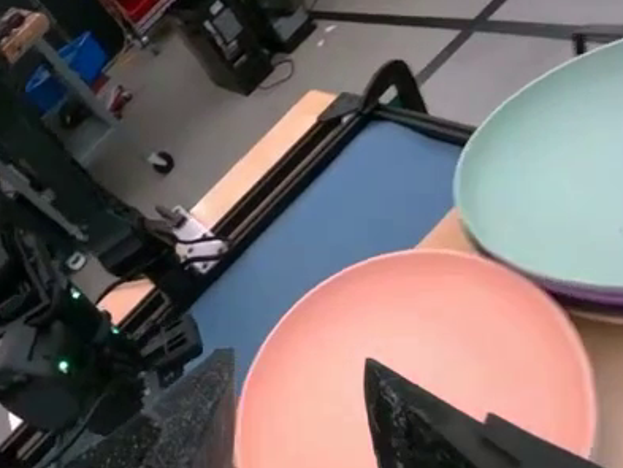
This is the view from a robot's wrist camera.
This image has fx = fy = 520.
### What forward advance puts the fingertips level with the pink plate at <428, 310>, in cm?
21.5 centimeters

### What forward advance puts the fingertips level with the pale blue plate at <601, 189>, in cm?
22.6 centimeters

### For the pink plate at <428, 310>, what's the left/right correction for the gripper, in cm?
11.2 centimeters right

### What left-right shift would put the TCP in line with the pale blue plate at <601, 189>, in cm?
21.6 centimeters right

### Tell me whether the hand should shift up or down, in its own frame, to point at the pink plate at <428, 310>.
down

